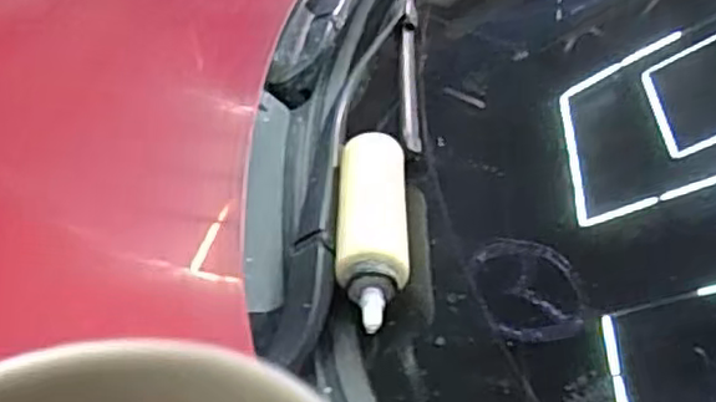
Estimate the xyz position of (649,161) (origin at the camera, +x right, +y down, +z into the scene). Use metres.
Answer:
(0.558, -0.076, 1.506)

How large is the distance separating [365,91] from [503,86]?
0.53 metres

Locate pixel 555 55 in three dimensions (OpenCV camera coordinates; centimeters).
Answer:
(37.0, -27.2, 148.0)

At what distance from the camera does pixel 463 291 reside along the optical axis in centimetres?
57.0

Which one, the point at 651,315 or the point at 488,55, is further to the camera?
the point at 488,55

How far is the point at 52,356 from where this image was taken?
305 millimetres

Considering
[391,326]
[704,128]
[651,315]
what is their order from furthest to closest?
1. [704,128]
2. [651,315]
3. [391,326]

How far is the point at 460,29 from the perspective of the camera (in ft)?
4.73

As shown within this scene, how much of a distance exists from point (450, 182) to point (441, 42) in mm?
251

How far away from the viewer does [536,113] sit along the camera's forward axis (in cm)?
148.4

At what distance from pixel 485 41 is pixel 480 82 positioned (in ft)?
0.24

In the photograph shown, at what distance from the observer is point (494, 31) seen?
1.45 metres

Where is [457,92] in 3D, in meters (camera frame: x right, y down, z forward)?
(0.180, -0.195, 1.432)

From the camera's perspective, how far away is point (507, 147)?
146.9 cm

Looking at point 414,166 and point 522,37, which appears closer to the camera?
point 414,166

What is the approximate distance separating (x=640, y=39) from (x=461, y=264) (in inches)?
42.61

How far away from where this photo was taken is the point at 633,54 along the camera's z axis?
1.51m

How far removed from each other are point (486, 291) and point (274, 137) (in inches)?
12.97

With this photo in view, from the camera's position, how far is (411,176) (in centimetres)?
71.5

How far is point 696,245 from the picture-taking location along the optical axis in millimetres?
1056

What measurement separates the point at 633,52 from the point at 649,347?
70.0 centimetres

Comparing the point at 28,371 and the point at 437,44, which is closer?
the point at 28,371

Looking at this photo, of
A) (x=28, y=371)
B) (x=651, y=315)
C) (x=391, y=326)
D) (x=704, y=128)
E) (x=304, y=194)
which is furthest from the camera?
(x=704, y=128)
